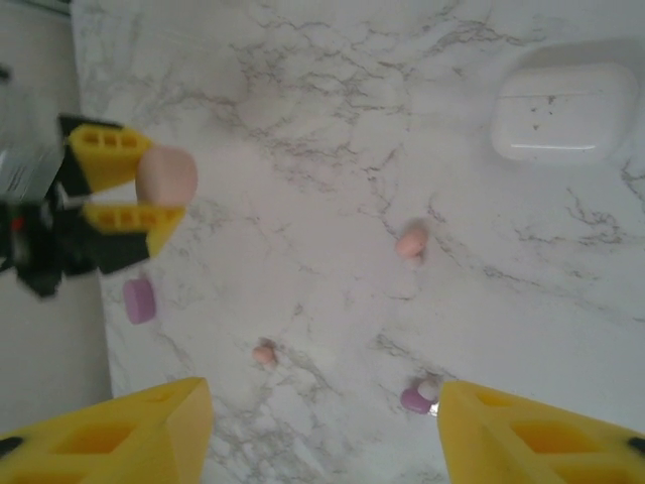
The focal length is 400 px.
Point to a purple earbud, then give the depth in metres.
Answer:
[415,398], 0.264 metres

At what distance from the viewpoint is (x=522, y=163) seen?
21.6 cm

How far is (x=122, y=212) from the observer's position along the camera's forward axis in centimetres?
23.8

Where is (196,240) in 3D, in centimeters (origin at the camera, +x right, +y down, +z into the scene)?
(-14.1, -0.5, 44.4)

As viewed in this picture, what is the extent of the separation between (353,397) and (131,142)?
0.25 m

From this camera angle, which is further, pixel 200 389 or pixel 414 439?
pixel 414 439

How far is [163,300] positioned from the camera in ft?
1.68

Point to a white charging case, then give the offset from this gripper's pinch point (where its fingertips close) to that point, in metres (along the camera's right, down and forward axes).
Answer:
(563, 112), offset (0.112, -0.097, 0.090)

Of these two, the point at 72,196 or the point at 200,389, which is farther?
the point at 72,196

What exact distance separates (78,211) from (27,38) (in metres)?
0.61

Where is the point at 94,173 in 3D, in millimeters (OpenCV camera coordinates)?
(-151, -47, 261)

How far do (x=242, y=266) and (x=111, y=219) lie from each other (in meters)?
0.17

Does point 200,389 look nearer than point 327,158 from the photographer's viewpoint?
Yes

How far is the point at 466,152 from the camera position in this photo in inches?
9.29

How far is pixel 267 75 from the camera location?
34.0 cm

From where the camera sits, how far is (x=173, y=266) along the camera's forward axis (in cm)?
48.3

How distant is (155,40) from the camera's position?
45.6 centimetres

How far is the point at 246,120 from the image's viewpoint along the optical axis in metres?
0.36

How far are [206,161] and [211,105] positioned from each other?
0.06 m
